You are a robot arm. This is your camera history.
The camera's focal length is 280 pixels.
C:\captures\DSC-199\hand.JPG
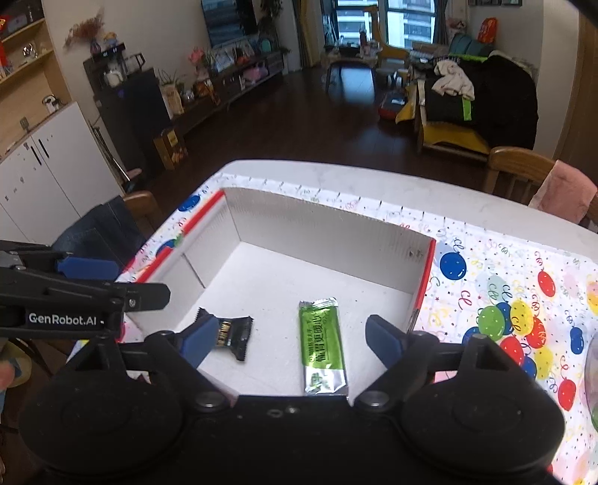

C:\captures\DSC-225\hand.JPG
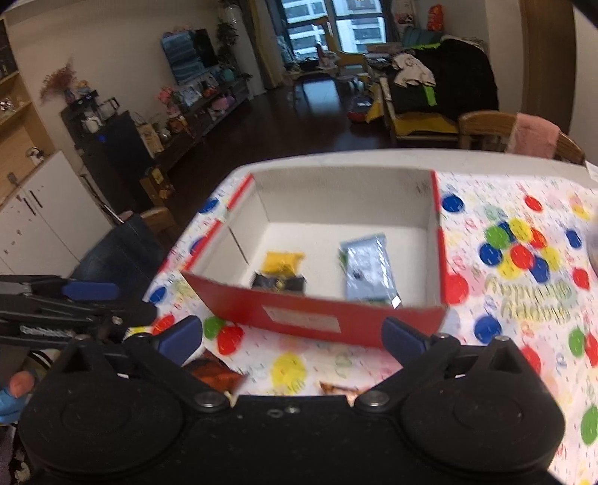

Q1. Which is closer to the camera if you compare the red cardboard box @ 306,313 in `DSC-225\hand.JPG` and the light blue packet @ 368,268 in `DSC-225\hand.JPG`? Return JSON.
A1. {"answer": "red cardboard box"}

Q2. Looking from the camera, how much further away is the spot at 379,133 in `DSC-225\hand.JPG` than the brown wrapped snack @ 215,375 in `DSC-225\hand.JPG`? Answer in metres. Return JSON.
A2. {"answer_m": 1.89}

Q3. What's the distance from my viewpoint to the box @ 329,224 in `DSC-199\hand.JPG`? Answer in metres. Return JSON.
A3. {"answer_m": 0.32}

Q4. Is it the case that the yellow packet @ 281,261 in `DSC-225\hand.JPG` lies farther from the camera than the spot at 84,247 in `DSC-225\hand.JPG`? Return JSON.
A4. {"answer": false}

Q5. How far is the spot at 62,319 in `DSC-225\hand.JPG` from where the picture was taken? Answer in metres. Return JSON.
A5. {"answer_m": 0.11}

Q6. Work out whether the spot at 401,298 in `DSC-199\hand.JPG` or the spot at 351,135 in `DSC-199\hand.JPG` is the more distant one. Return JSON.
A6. {"answer": "spot at 351,135 in `DSC-199\\hand.JPG`"}

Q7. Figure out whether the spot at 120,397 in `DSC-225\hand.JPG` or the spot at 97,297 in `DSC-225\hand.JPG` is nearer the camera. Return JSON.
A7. {"answer": "spot at 120,397 in `DSC-225\\hand.JPG`"}

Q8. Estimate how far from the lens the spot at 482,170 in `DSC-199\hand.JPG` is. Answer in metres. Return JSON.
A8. {"answer_m": 1.56}

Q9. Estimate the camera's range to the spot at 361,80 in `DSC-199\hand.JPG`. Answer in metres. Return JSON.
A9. {"answer_m": 3.15}

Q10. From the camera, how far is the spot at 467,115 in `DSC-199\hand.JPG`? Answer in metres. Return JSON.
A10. {"answer_m": 1.30}

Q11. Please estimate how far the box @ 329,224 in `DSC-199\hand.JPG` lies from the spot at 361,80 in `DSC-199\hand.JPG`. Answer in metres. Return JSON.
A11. {"answer_m": 3.75}

